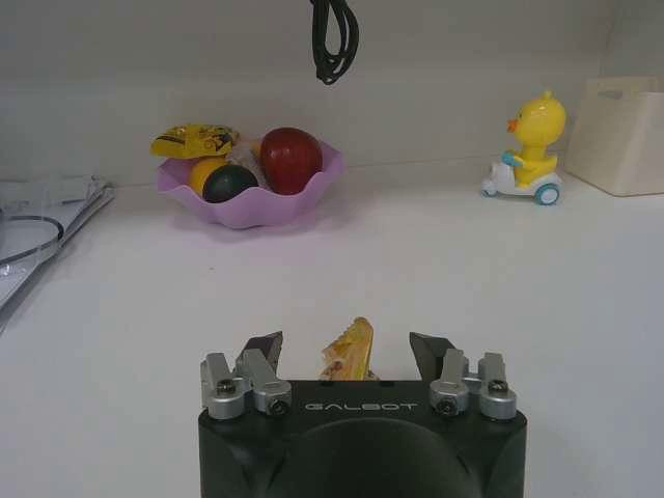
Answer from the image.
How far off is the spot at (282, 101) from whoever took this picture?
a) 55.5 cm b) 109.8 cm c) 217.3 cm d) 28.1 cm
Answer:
a
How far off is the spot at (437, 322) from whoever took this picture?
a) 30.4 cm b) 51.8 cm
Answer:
a
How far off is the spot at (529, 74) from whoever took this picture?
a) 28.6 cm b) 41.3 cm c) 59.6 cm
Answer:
c
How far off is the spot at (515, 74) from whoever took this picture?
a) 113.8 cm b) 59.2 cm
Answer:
b
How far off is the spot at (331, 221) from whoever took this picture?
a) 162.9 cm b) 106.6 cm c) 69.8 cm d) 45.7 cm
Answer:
d
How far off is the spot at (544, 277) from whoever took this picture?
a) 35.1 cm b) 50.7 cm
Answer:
a
